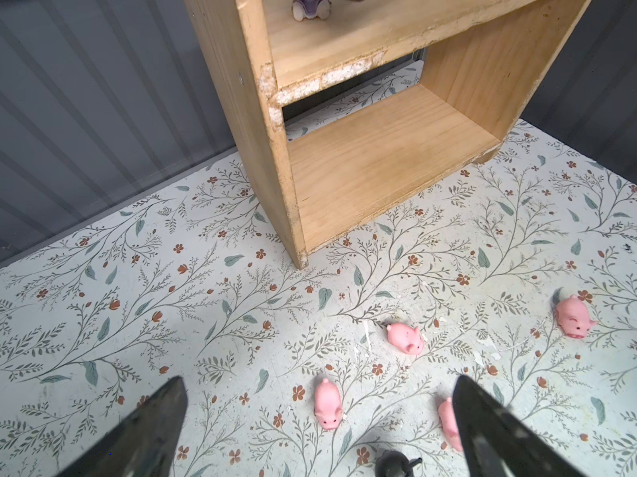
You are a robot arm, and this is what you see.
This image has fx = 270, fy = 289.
<question>Estimate the true distance between the surface at (385,456) and the surface at (80,336). Give it in inches. A rough figure will do. Digits only.</question>
<answer>17</answer>
<question>Need to know the nearer one: the surface at (385,456) or the surface at (124,261).</question>
<answer>surface at (385,456)</answer>
<question>Given the surface at (538,17) and the surface at (80,336), return the one closer to the camera.</question>
<answer>surface at (538,17)</answer>
